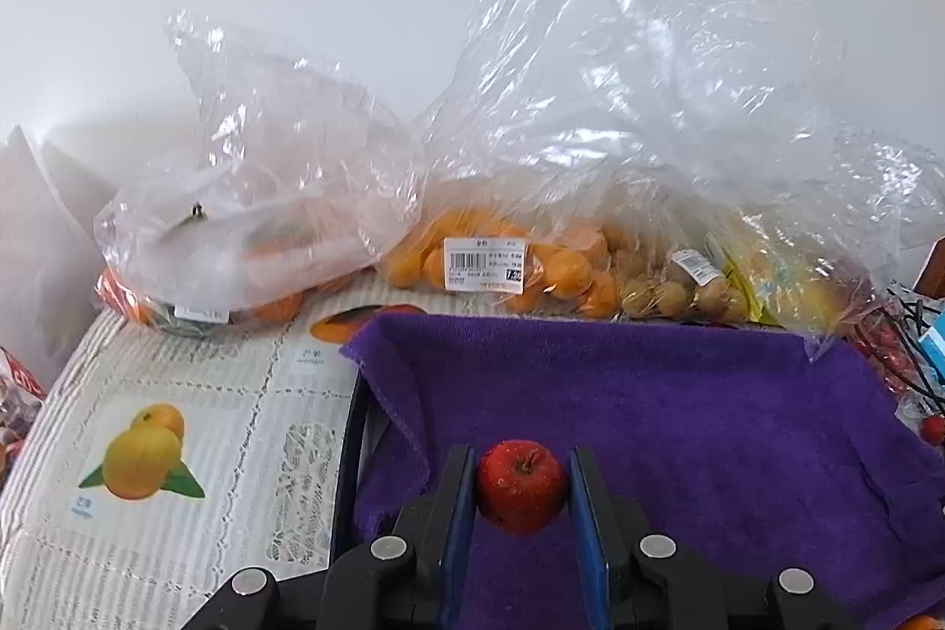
1. Does the small red apple at (521, 486) have a width larger than 10mm?
A) Yes
B) No
A
2. Pick the farther one: the small red apple at (521, 486) or the purple towel at (768, 459).
A) the purple towel
B) the small red apple
A
